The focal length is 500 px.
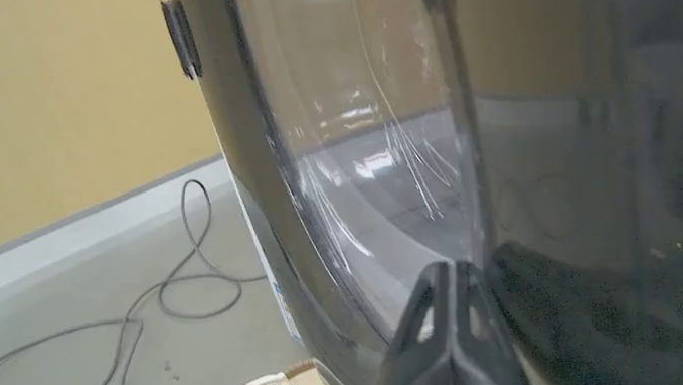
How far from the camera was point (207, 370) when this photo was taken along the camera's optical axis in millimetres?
766

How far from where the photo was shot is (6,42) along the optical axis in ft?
3.093

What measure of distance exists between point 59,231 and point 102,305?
0.217 meters

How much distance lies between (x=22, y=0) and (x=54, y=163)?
0.917ft

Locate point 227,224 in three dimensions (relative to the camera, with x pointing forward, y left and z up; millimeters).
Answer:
(1116, 236, -71)

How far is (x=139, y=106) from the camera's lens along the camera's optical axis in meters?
1.097

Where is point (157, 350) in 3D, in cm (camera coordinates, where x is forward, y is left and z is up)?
(82.4, 28.8, -25.1)

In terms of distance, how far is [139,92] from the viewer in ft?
3.563

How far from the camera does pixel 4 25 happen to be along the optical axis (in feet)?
3.061

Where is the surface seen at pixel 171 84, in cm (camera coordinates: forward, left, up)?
(111.9, 33.7, 21.5)

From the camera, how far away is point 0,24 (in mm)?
929

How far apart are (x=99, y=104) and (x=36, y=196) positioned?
0.206 metres

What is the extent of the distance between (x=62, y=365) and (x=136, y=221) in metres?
0.392

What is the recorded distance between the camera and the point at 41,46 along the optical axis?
97.3 centimetres

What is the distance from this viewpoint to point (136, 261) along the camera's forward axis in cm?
105.4

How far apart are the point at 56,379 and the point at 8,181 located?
1.282 ft

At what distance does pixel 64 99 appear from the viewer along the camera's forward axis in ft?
3.341
